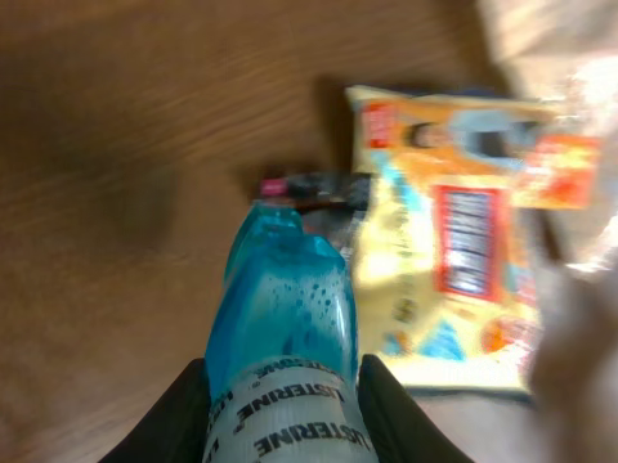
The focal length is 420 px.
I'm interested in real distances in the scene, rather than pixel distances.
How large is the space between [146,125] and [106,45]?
55mm

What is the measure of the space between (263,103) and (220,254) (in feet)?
0.356

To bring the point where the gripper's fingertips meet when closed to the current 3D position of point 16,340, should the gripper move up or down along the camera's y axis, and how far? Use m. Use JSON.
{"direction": "down", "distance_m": 0.040}

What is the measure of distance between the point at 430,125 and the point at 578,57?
0.124 m

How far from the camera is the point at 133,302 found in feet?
0.938

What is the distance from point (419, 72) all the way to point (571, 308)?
236 mm

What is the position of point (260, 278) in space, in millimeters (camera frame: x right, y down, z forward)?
(-12, 11, 100)

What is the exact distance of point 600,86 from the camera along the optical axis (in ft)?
0.984

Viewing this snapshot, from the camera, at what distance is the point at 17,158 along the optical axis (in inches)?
10.19

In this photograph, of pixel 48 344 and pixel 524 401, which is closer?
pixel 48 344

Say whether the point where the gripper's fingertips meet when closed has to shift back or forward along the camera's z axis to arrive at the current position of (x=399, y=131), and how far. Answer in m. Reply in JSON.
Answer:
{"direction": "forward", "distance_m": 0.171}

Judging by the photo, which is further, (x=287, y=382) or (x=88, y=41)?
(x=88, y=41)

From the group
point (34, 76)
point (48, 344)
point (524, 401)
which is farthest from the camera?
point (524, 401)

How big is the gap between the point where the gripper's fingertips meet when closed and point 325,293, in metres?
0.022

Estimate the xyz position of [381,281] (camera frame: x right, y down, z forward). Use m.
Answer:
(0.052, 0.035, 0.302)

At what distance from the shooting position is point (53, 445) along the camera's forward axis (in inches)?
11.34

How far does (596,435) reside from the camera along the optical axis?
1.263 ft

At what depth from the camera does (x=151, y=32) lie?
0.870ft

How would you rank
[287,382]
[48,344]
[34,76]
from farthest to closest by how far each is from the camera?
[48,344] → [34,76] → [287,382]

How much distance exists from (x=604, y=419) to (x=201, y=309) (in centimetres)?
37.2

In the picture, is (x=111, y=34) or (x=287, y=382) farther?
(x=111, y=34)

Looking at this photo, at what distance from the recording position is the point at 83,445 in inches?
11.52

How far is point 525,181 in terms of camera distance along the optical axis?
0.935ft

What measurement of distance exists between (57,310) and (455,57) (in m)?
0.334

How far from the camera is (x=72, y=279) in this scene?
276 millimetres

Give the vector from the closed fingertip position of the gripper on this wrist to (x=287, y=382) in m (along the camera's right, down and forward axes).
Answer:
(0.001, -0.005, -0.014)

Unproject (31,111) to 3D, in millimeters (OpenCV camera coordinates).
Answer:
(-177, -77, 257)
